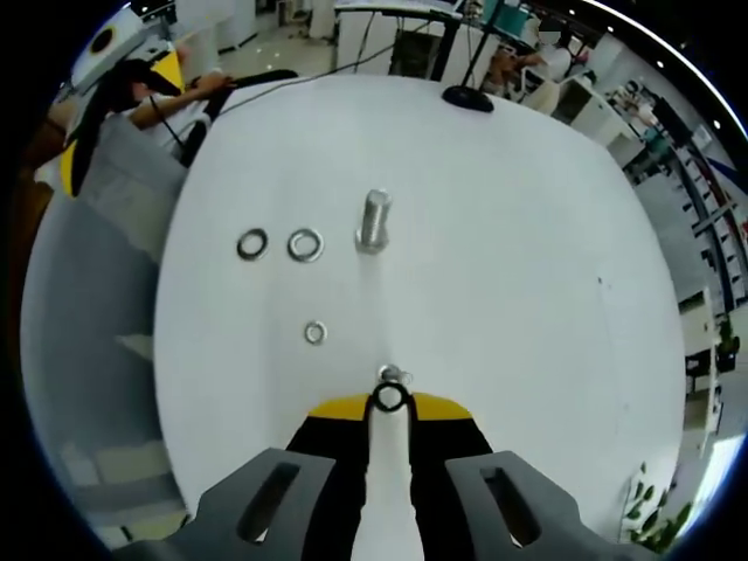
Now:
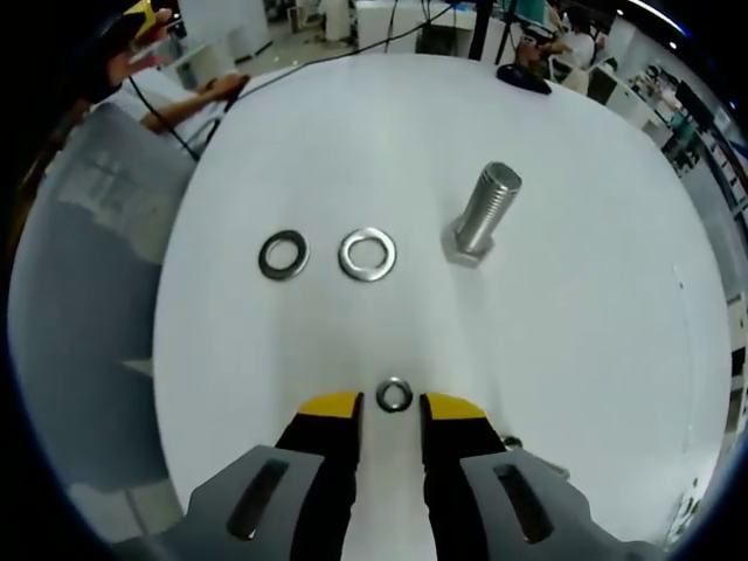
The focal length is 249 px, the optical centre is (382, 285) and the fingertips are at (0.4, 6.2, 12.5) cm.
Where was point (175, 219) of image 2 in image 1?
[172, 217]
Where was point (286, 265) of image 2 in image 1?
[255, 251]
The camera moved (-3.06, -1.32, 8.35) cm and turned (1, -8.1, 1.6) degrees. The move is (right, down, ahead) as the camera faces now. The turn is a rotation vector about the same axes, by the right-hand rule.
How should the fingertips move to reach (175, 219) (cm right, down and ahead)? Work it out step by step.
In image 1: (172, 217)
Lens distortion: too large to triangulate
Depth by eye ~ 16.9 cm
Right of the camera ~ -19.6 cm
Down from the camera ~ -6.3 cm
Offset = (right, down, depth) - fingertips = (-19.6, -6.3, 16.9) - (0.4, 6.2, 12.5) = (-20.0, -12.5, 4.4) cm
Would the fingertips close on that exact spot? no
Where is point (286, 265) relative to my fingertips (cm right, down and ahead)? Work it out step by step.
In image 1: (255, 251)
Lens distortion: too large to triangulate
Depth by eye ~ 14.8 cm
Right of the camera ~ -6.0 cm
Down from the camera ~ -1.3 cm
Offset = (right, down, depth) - fingertips = (-6.0, -1.3, 14.8) - (0.4, 6.2, 12.5) = (-6.4, -7.5, 2.3) cm
Would the fingertips close on that exact spot? no
